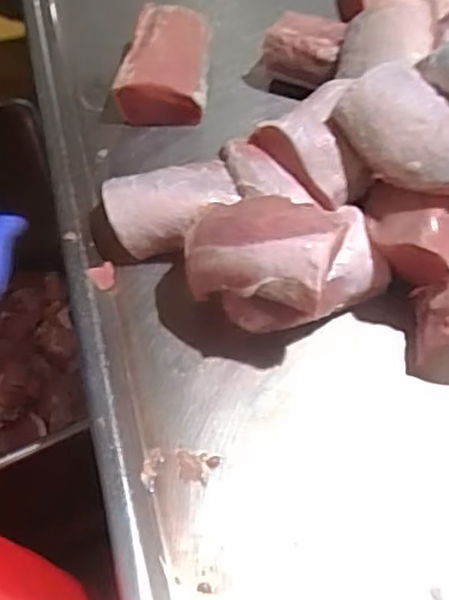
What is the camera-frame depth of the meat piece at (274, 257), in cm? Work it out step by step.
Edges: (184, 266), (387, 266)
Real span across the view ≈ 21.6 cm
Apparent span = 387 − 184 = 203 px
Focal length ≈ 670 px
Distance from the camera = focal length × real span ÷ apparent span = 670 × 21.6 ÷ 203 = 71.3 cm
